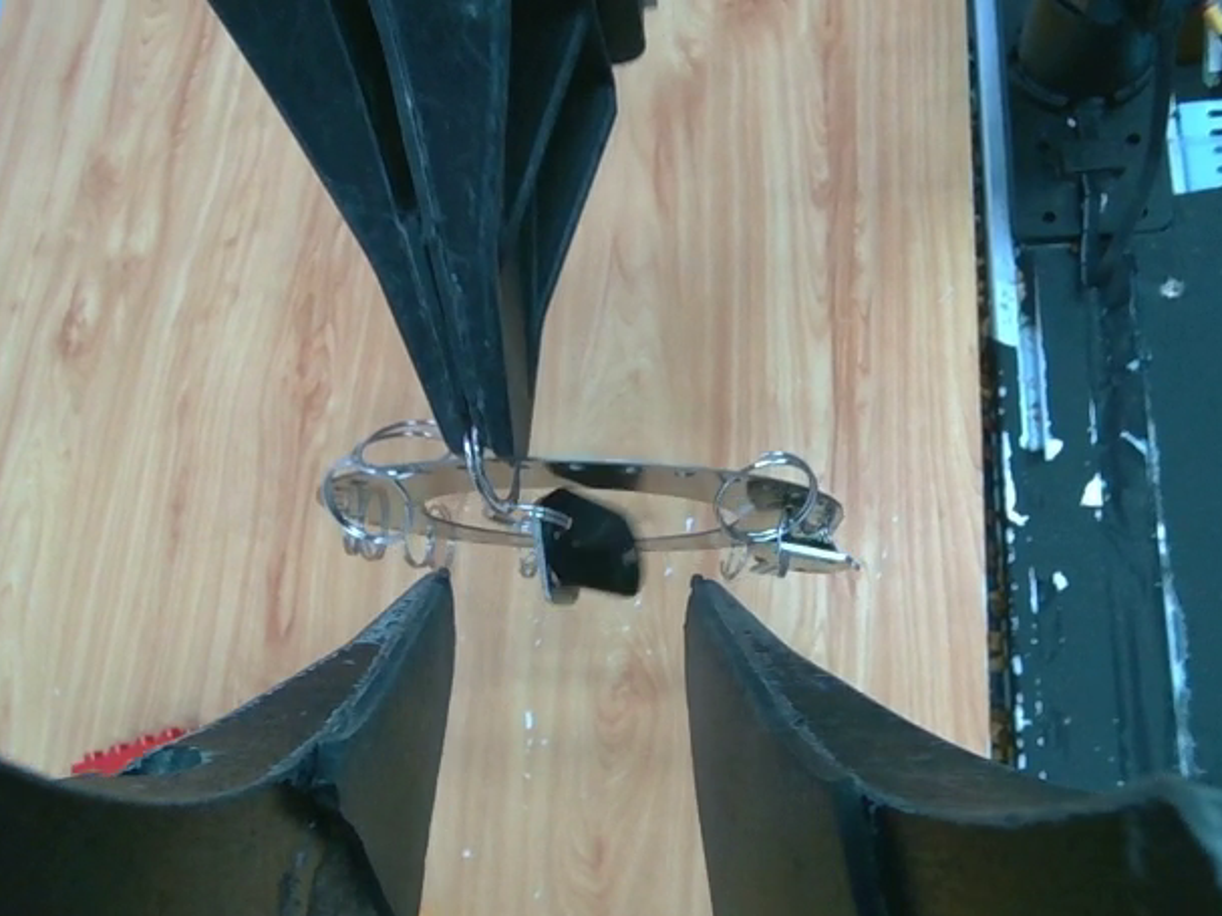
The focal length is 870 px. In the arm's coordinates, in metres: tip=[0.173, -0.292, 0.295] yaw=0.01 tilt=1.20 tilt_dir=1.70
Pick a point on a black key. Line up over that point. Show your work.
Black key: pixel (588, 548)
Going straight down, the gripper lands at: (739, 698)
Offset right in the image ≈ -0.006 m
Offset up in the image ≈ 0.016 m
Image right, in the arm's axes = (cos(yaw), sin(yaw)) = (cos(0.01), sin(0.01)) = (1.000, 0.010)
Image up, in the arm's axes = (-sin(yaw), cos(yaw)) = (-0.010, 1.000)
Move = offset right × image right + offset up × image up = -0.006 × (1.000, 0.010) + 0.016 × (-0.010, 1.000) = (-0.006, 0.016) m
New position = tip + move = (0.173, -0.292) + (-0.006, 0.016) = (0.167, -0.276) m
Length of the move = √((-0.006)² + 0.016²) = 0.017 m
Lined up already (within 0.02 m)? 0.017 < 0.02, so yes
